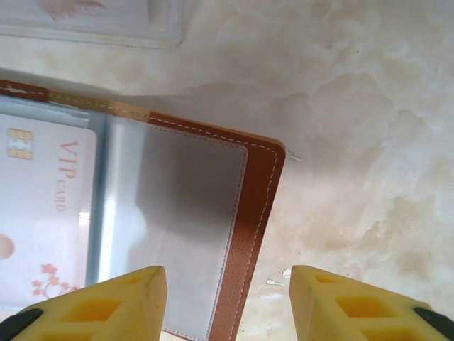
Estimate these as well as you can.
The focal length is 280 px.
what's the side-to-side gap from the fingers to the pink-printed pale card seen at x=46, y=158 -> 7.3 centimetres left
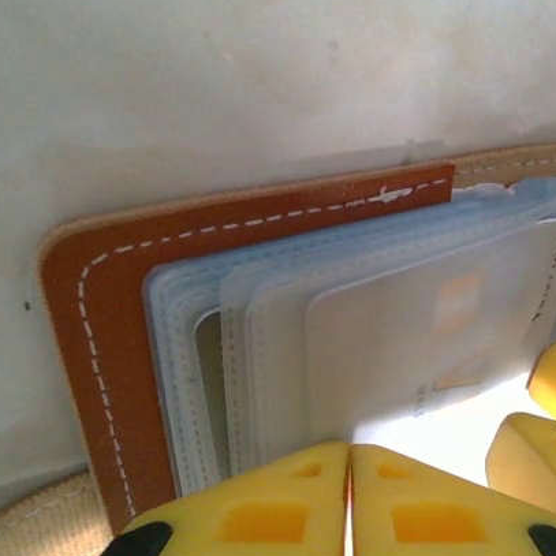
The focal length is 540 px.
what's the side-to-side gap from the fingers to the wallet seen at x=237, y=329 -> 1.5 centimetres left
